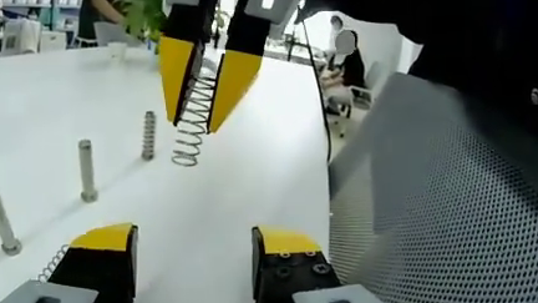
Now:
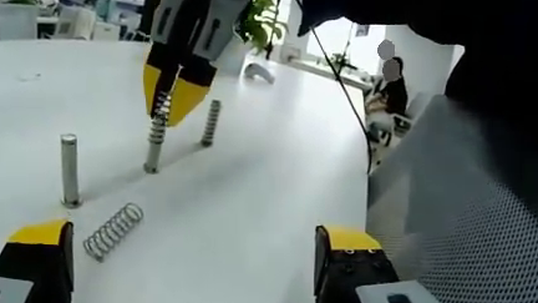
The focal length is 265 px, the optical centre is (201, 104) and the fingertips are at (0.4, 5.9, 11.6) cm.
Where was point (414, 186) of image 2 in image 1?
[377, 173]
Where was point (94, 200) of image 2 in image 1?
[35, 241]
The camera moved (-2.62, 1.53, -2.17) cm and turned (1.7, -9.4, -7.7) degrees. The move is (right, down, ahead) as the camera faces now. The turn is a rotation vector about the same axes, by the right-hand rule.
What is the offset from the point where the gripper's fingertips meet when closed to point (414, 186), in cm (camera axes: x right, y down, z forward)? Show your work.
In image 1: (377, 173)
Lens distortion: too large to triangulate
Estimated depth ~ 21.4 cm
Right of the camera ~ 23.8 cm
Down from the camera ~ 9.1 cm
Offset = (right, down, depth) - fingertips = (23.8, 9.1, 21.4) - (0.4, 5.9, 11.6) = (23.4, 3.2, 9.8) cm
Between the fingers? no
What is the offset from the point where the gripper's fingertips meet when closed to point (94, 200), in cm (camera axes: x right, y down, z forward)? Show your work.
In image 1: (35, 241)
Lens distortion: too large to triangulate
Estimated depth ~ 18.9 cm
Right of the camera ~ -8.6 cm
Down from the camera ~ 7.6 cm
Offset = (right, down, depth) - fingertips = (-8.6, 7.6, 18.9) - (0.4, 5.9, 11.6) = (-9.0, 1.7, 7.3) cm
Between the fingers? no
